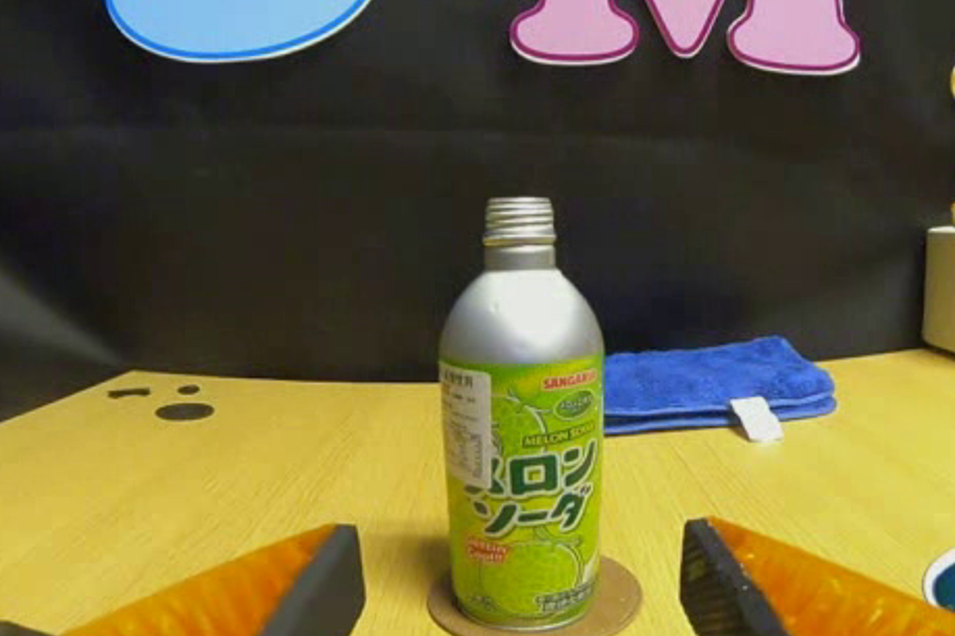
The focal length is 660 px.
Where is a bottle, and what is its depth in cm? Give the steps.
Location: (523, 335)
Edge pixels: (444, 413), (602, 413)
Size in pixels = 602 - 444 = 158 px
Physical size ≈ 4.8 cm
Distance from the camera = focal length * physical size / size in pixels = 660 * 4.8 / 158 = 20.1 cm
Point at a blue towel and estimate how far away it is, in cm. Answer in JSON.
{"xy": [670, 387], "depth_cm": 48.2}
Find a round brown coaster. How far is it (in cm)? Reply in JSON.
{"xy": [614, 591], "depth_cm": 22.0}
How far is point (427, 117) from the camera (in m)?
0.48
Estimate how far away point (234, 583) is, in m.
0.11
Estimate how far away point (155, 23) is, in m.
0.43
